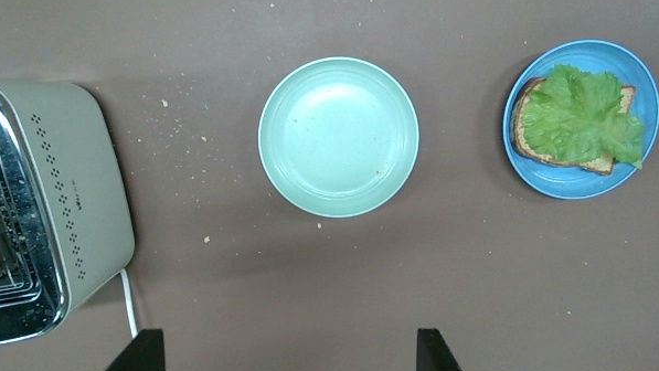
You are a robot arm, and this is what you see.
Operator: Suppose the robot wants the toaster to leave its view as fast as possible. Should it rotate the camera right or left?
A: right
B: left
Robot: A
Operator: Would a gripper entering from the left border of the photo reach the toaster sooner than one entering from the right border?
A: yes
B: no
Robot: A
